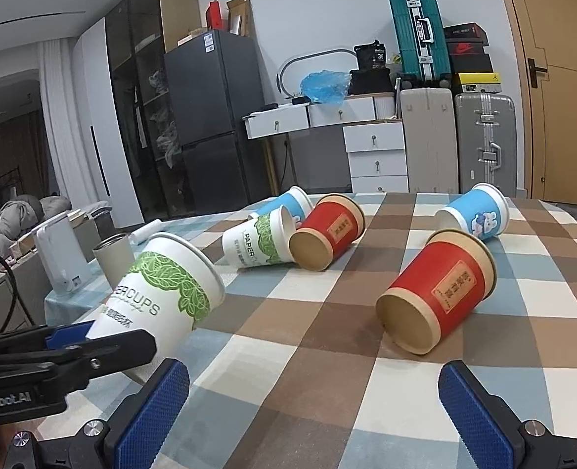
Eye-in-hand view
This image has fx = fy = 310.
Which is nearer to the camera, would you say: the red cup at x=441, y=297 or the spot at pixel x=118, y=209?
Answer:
The red cup at x=441, y=297
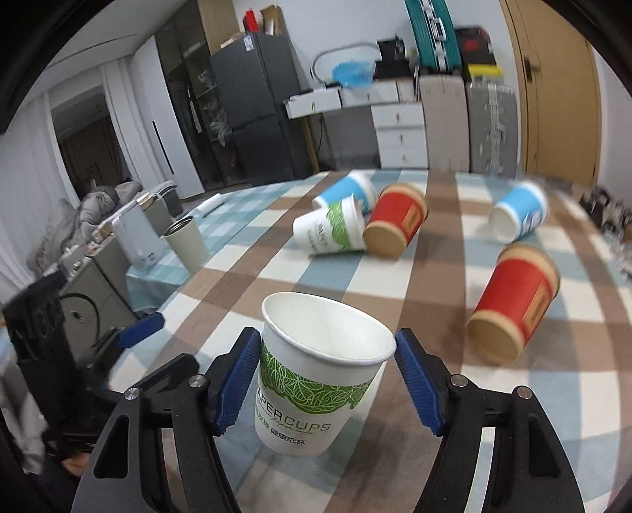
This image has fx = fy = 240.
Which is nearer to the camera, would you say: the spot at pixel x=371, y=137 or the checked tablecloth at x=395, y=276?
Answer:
The checked tablecloth at x=395, y=276
